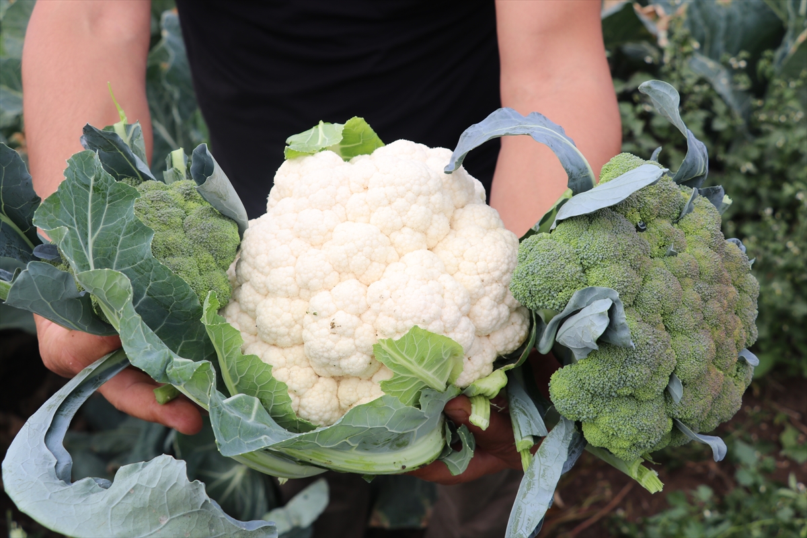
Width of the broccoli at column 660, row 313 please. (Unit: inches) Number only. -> 7.7
